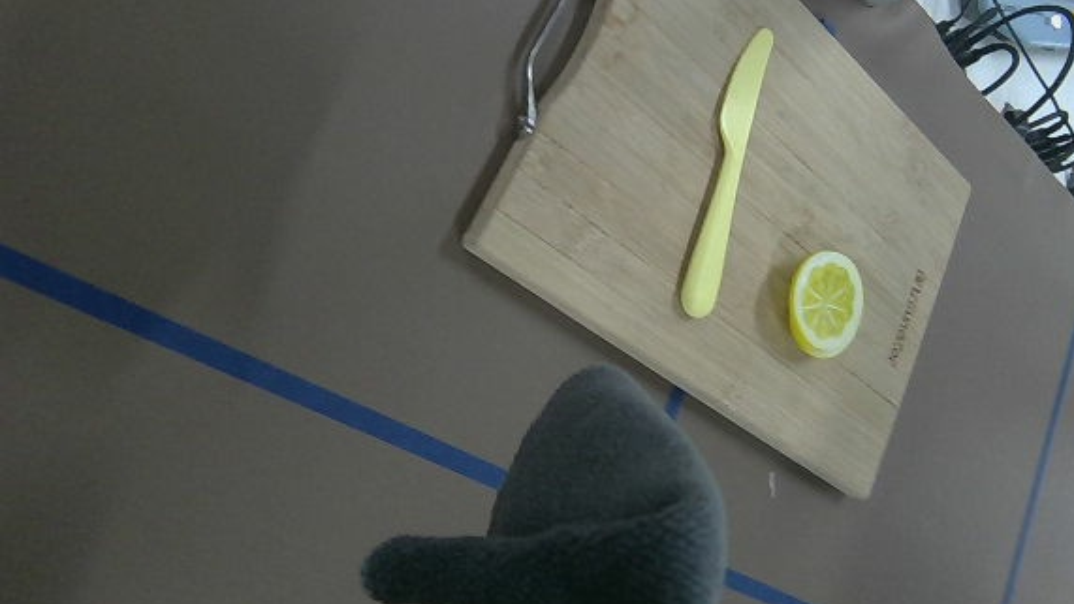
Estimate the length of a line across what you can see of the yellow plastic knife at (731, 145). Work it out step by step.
Actual size ≈ 16.7 cm
Opposite edges: (694, 317), (756, 32)
Size in pixels = sqrt((756 - 694)^2 + (317 - 32)^2) = 292 px
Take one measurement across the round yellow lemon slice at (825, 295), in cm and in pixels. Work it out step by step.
Actual size ≈ 6.1 cm
Opposite edges: (825, 251), (825, 356)
Size in pixels = 356 - 251 = 105 px
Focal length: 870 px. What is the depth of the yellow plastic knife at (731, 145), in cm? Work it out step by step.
Depth = focal length * actual size / size in pixels = 870 * 16.7 / 292 = 49.8 cm
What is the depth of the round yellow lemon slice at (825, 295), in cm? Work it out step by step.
Depth = focal length * actual size / size in pixels = 870 * 6.1 / 105 = 50.5 cm
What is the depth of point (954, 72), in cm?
64.3
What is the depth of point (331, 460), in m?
0.370
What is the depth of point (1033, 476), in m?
0.700
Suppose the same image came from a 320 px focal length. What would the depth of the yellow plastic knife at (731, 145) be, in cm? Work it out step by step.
Depth = focal length * actual size / size in pixels = 320 * 16.7 / 292 = 18.3 cm
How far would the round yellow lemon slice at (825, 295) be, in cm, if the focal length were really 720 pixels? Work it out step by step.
Depth = focal length * actual size / size in pixels = 720 * 6.1 / 105 = 41.8 cm
